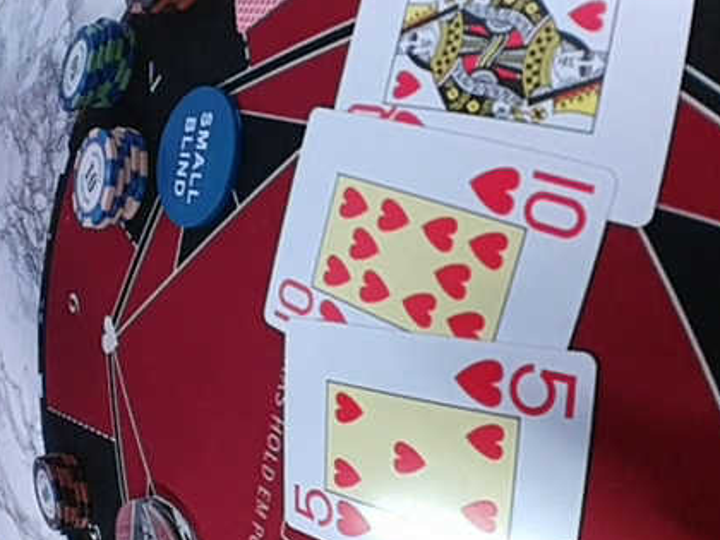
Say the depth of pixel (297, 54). 17 cm
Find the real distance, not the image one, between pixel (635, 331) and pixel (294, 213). 10 cm
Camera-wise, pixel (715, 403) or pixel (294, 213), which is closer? pixel (715, 403)
